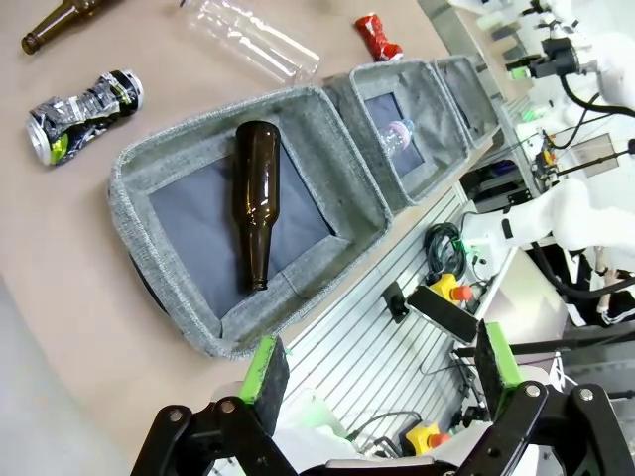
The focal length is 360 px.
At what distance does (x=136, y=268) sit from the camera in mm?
337

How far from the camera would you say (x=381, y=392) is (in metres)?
0.70

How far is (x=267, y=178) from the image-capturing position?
0.40 m

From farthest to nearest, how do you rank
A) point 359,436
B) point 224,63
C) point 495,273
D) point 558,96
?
point 558,96
point 495,273
point 359,436
point 224,63

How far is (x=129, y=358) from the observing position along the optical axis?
1.040ft

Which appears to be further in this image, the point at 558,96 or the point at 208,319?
the point at 558,96

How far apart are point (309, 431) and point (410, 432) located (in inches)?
11.51

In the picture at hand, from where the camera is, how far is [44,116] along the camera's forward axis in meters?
0.25

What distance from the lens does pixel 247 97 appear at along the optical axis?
467mm

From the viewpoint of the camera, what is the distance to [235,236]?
412 millimetres

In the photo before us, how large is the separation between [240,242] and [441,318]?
0.46m

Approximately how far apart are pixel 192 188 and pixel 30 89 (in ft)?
0.77

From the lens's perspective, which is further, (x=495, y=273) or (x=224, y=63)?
(x=495, y=273)

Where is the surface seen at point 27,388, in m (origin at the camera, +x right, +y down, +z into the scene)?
(-0.279, 0.139, 0.242)

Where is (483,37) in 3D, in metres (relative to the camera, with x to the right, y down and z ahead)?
(0.910, -1.135, 1.603)

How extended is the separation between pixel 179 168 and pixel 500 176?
2.39 metres

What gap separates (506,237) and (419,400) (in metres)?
0.49

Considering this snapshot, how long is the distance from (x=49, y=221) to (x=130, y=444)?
24.1cm

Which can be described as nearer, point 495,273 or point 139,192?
point 139,192

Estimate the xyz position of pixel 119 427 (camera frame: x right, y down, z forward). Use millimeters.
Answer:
(-201, 187, 292)

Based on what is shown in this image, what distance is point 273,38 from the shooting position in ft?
1.71

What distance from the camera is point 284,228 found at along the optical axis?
45.6cm

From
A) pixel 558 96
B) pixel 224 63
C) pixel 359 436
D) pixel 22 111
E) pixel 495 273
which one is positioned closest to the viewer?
pixel 22 111
